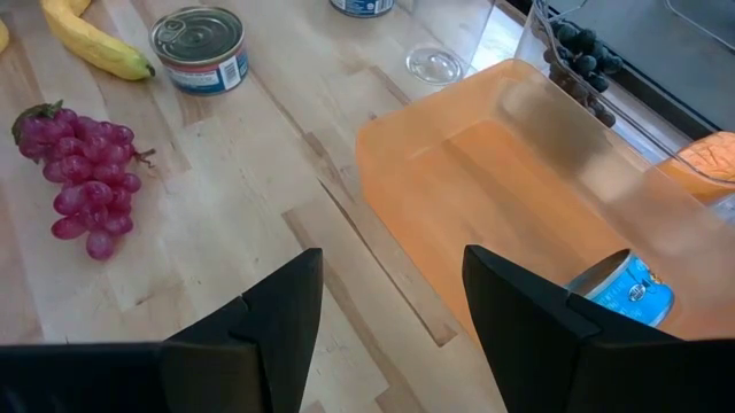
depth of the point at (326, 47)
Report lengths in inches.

It's 16.6 inches away.

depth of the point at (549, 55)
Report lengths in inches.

It's 12.5 inches away.

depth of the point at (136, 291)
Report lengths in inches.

It's 10.6 inches away.

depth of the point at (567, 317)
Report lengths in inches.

It's 2.6 inches away.

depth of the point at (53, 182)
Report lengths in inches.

It's 11.0 inches away.

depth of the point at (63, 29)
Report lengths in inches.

It's 14.2 inches away.

